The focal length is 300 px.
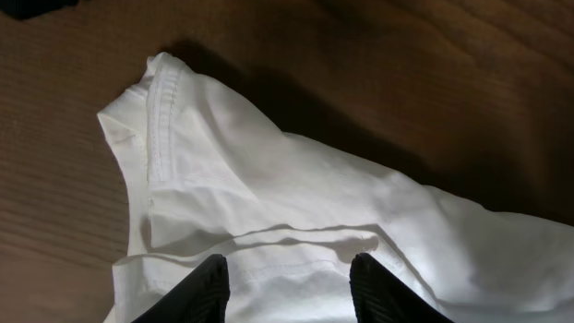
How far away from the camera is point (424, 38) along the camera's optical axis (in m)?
0.168

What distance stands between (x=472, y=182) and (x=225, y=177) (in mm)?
157

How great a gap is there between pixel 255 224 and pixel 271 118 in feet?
0.202

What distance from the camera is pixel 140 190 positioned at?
0.558ft

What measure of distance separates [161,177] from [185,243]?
4.2cm

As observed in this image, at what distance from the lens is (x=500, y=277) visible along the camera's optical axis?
0.187m

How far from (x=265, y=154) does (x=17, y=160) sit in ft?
0.462

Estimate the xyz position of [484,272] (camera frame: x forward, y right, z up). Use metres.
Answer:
(0.184, 0.123, -0.070)

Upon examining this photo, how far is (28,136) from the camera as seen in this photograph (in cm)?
16.6

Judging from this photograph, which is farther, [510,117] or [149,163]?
[510,117]

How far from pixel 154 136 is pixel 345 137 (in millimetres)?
106

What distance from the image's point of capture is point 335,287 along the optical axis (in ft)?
0.588

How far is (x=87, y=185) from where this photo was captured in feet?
0.574

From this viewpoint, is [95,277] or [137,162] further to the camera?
[95,277]

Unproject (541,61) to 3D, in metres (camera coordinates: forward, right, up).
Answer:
(0.175, 0.152, 0.060)

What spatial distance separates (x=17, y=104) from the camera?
0.162 m

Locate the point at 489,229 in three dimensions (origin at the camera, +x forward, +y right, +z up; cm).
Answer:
(18.1, 12.5, -4.2)

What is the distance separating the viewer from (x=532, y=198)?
0.197m

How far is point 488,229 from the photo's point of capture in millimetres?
180

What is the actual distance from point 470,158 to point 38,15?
0.801 ft
